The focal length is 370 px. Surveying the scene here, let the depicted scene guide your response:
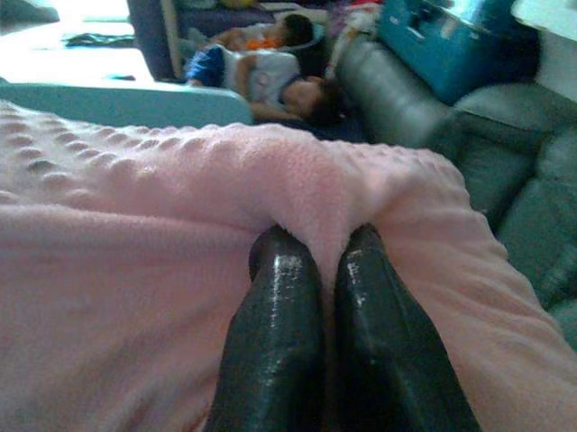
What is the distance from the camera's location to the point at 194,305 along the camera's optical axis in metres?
0.095

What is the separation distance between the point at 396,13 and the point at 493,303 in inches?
44.87

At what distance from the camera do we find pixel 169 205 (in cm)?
10.4

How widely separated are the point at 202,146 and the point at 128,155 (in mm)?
34

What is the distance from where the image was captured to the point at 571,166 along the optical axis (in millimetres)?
523

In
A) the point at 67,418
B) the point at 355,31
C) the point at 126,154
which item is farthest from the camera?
the point at 355,31

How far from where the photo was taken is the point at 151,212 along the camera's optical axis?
10.4cm

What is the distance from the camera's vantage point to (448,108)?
2.716 feet

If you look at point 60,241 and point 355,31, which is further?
point 355,31

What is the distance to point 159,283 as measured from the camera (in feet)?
0.319

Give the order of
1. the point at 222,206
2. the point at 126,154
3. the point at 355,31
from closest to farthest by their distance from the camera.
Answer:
the point at 222,206 → the point at 126,154 → the point at 355,31

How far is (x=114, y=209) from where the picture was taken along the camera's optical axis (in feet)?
0.346

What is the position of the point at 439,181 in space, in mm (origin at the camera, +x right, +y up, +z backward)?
(64, 14, -153)

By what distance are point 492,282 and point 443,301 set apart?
24 mm

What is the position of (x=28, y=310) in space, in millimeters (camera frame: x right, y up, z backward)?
(-65, -24, -90)

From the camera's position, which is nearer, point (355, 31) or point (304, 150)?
point (304, 150)

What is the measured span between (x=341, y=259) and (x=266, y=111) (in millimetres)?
1124

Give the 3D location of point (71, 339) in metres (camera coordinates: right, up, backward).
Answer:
(-0.052, -0.030, -0.087)

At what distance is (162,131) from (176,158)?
0.051 meters

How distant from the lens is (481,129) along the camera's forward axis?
2.245 feet

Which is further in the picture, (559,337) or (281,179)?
(559,337)

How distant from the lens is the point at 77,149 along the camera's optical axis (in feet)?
0.452

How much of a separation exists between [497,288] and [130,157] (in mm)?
129
